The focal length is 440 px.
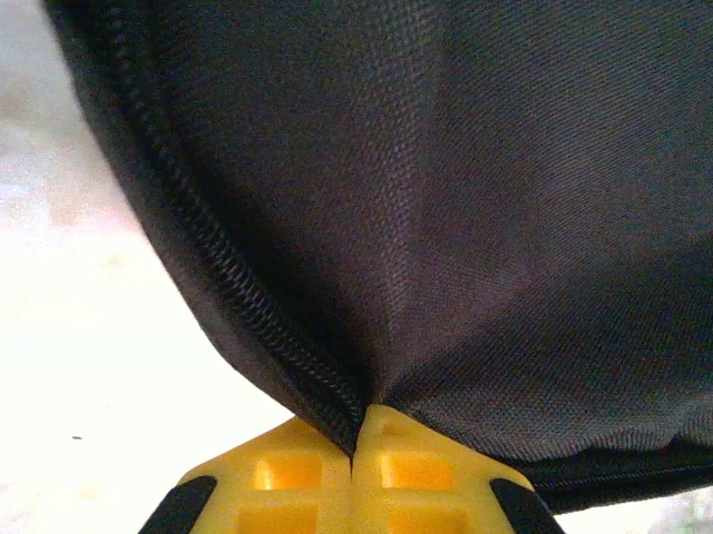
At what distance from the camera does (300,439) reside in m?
0.079

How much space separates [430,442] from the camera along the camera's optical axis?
0.073 meters

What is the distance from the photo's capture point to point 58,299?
15.7cm

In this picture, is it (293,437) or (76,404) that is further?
(76,404)

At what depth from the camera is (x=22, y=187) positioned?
14.5 cm

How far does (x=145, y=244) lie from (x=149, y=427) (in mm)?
77

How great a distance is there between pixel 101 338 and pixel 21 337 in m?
0.025

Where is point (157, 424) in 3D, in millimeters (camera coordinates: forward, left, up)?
(182, 80, -64)

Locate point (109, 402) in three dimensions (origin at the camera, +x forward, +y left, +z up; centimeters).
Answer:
(17.2, 9.5, -5.2)

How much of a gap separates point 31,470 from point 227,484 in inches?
6.01

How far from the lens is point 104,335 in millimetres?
166

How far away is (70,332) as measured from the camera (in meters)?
0.161

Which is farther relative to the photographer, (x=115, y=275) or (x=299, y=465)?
(x=115, y=275)

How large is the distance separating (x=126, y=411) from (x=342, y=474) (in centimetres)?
14.5

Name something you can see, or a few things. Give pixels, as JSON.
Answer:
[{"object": "zip", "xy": [213, 268]}]

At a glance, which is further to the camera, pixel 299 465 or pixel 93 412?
pixel 93 412

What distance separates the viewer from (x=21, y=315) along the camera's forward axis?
6.02 inches

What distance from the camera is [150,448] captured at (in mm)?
183
